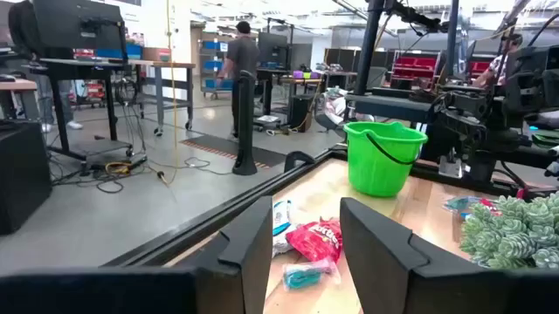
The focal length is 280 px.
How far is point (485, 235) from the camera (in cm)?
28.2
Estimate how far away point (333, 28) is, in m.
5.542
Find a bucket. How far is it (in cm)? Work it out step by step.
Pixel: (383, 143)
Endpoints: (348, 159), (416, 159)
Span in pixels = 416 - 348 = 68 px
Physical span: about 13.0 cm
Depth = focal length * physical span / span in pixels = 280 * 13.0 / 68 = 53.5 cm
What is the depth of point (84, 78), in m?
2.641
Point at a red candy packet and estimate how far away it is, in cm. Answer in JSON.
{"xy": [315, 239], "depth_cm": 38.2}
